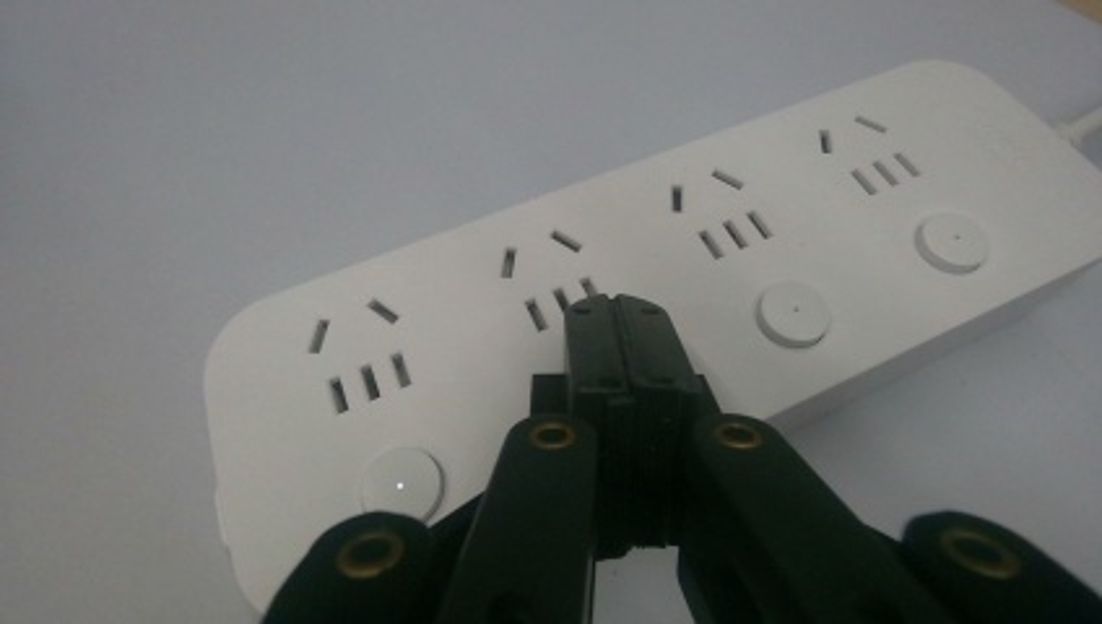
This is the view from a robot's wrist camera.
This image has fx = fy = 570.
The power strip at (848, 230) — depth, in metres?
0.127 m
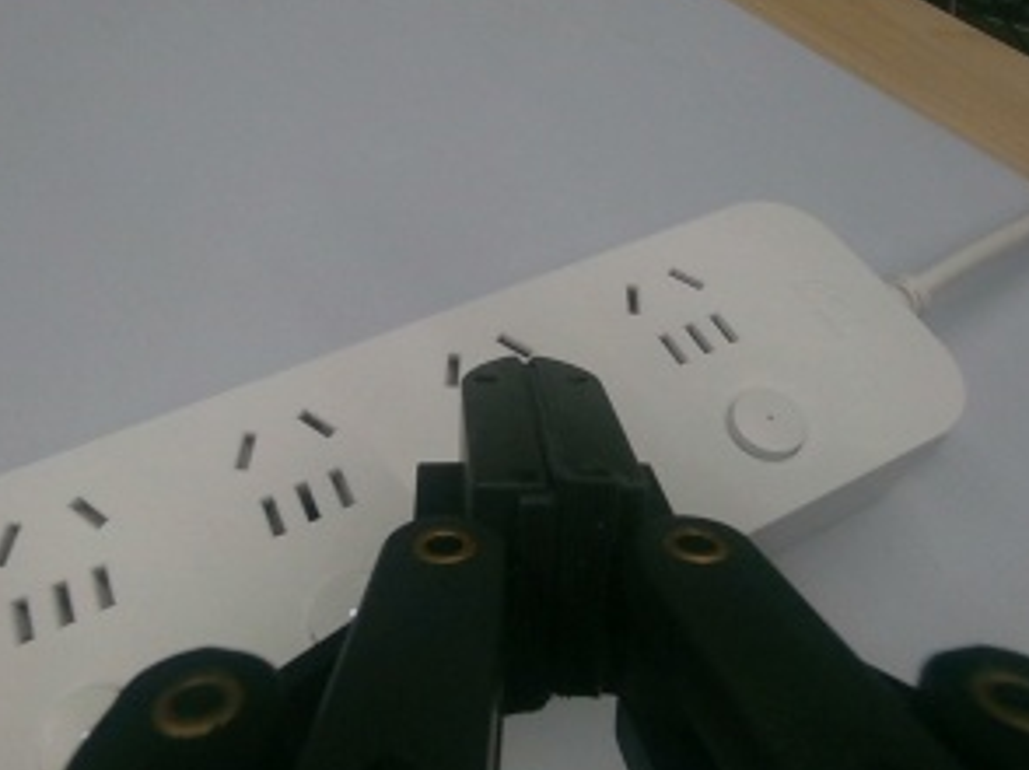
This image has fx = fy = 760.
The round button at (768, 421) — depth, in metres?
0.144 m
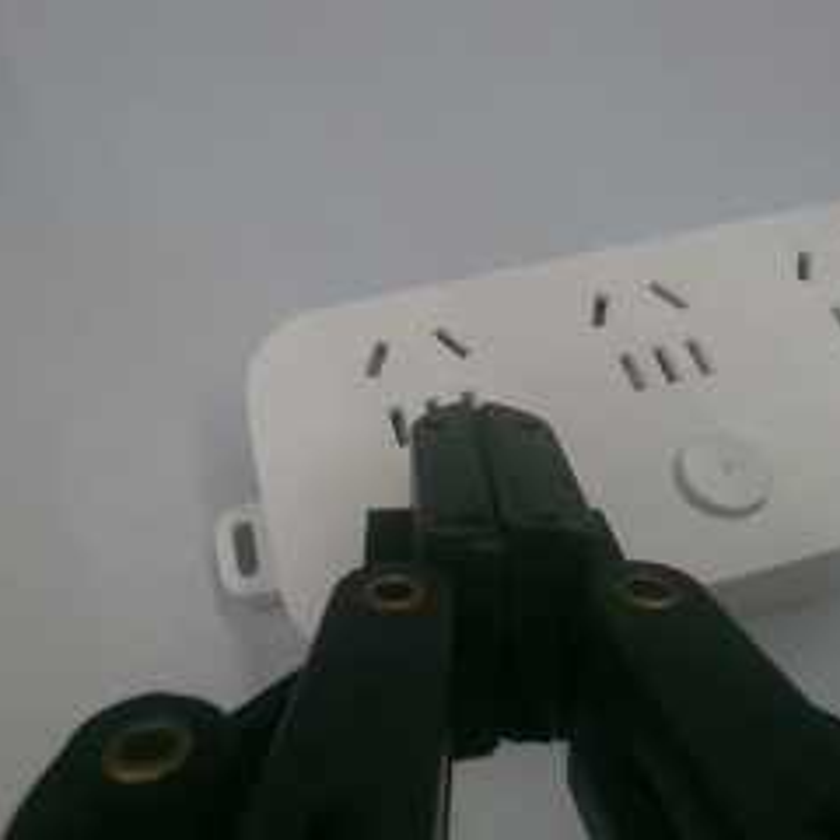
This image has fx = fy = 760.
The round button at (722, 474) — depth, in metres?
0.122 m
